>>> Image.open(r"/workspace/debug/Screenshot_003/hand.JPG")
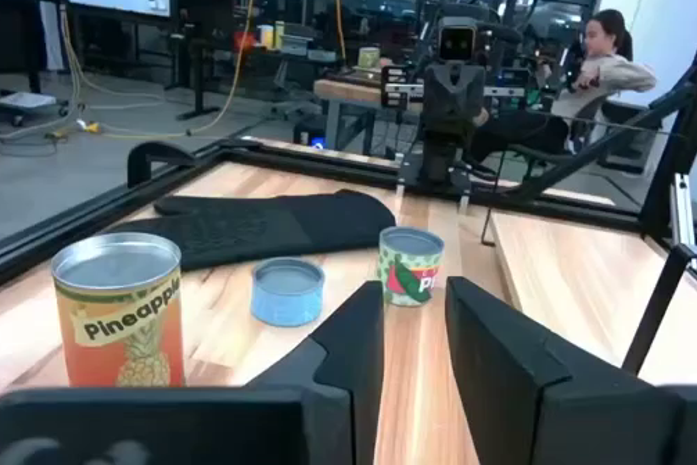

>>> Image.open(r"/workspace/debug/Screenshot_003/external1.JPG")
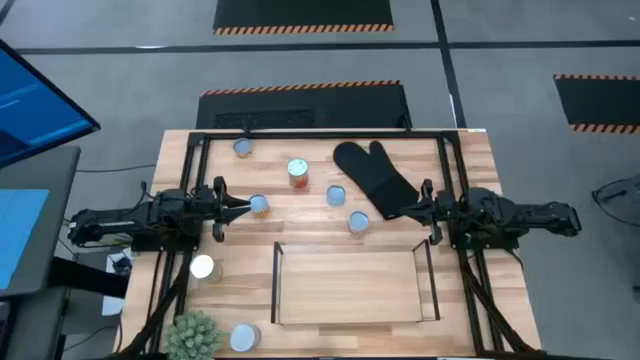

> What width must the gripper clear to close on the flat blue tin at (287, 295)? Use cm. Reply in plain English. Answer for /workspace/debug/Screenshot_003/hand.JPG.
The flat blue tin at (287, 295) measures 6.0 cm across.
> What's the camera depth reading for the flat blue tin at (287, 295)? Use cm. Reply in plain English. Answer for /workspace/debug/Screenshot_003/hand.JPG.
The flat blue tin at (287, 295) lies at roughly 37.4 cm from the camera.
